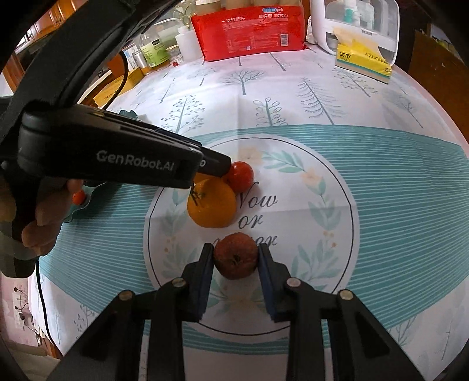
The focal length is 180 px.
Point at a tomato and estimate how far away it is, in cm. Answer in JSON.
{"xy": [239, 176], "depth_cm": 14.7}
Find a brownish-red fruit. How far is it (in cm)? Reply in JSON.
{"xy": [235, 256], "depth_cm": 10.9}
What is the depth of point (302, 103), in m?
0.211
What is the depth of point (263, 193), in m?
0.159
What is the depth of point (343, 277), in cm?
11.2
